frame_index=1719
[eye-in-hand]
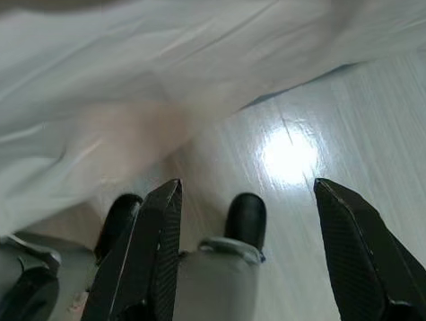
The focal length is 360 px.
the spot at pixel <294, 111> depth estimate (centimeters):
65.1
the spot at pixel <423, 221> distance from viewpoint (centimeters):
63.2
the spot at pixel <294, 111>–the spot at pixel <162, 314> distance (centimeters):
60.6
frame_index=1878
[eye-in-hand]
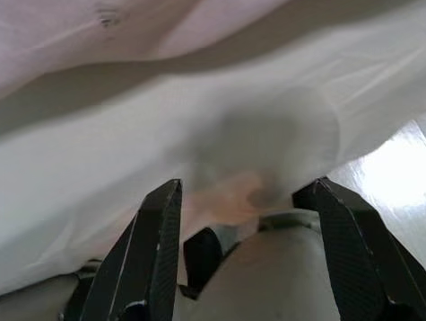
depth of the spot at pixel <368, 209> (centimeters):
8.8
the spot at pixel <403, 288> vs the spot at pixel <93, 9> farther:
spot at pixel <93, 9>
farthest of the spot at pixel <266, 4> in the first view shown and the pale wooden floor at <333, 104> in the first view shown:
pale wooden floor at <333, 104> in the first view shown
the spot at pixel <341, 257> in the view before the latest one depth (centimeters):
9.0
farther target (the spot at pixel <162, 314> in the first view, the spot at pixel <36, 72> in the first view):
spot at pixel <36, 72> in the first view
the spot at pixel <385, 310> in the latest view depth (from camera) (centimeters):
7.1
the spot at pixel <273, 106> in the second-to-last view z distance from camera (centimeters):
65.6
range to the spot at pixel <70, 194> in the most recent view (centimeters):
20.2
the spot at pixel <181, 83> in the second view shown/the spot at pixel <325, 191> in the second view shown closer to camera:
spot at pixel <325, 191> in the second view shown
